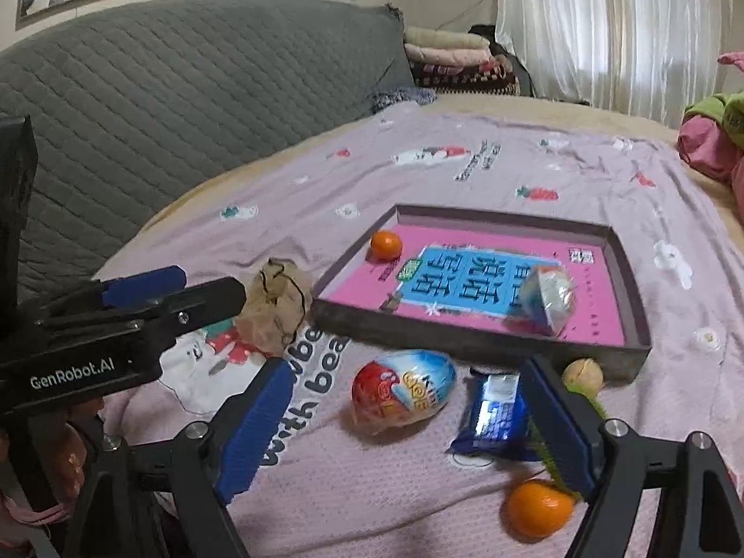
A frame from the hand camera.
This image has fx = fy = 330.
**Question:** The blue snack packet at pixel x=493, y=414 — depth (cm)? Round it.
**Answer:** It's 20cm away.

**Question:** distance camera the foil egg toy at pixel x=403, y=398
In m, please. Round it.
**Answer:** Roughly 0.20m.

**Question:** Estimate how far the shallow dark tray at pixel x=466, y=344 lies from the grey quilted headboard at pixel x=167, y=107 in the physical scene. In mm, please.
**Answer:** That's roughly 817mm.

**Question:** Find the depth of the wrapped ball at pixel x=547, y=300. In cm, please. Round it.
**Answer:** Roughly 25cm.

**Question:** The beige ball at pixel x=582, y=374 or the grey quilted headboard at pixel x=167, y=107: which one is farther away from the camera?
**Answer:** The grey quilted headboard is further.

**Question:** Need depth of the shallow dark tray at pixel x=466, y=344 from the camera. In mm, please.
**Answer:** Looks like 257mm.

